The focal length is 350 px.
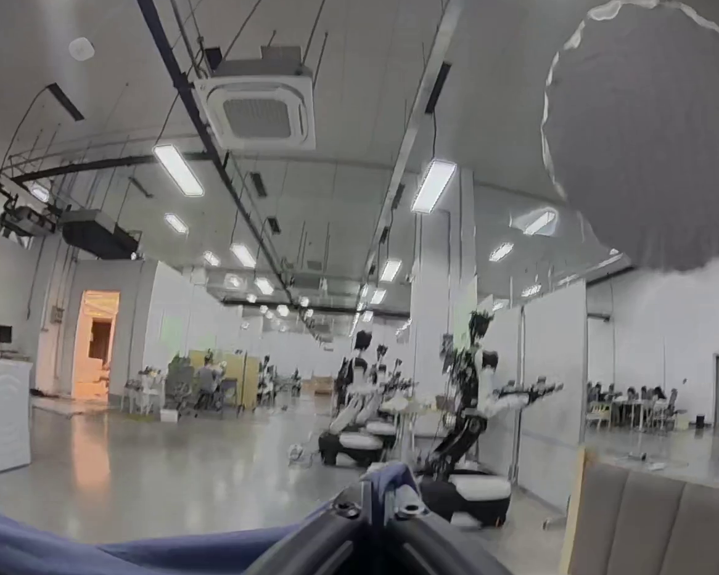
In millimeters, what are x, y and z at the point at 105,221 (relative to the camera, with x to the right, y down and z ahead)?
(-4822, -1441, 5594)

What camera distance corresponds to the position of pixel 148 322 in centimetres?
636.5

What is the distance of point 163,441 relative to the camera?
3.802 m

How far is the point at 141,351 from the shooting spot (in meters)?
6.188

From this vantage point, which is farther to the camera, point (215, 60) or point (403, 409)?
point (215, 60)

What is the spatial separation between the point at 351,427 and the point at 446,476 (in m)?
2.002

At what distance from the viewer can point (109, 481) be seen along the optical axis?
210.0 centimetres

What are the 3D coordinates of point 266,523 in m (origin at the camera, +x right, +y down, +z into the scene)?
(-0.642, 1.525, 1.903)

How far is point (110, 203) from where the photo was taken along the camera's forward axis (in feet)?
21.853

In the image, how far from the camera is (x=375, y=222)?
27.529 ft

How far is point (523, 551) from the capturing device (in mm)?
1498

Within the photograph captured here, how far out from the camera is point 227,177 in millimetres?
4799

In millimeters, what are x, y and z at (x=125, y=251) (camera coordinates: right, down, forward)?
(-4965, -934, 6476)

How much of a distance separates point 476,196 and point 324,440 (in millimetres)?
5938

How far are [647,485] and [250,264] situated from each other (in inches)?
325.16

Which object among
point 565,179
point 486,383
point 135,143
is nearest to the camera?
point 565,179

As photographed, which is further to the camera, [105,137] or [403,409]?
[105,137]

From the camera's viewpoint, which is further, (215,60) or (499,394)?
(215,60)

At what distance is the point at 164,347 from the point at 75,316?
7.594 feet

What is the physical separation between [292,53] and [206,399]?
627.9 cm

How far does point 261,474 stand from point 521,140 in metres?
6.443

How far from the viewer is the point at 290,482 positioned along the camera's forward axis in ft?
9.377

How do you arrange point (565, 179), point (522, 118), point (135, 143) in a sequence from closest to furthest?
point (565, 179) < point (522, 118) < point (135, 143)
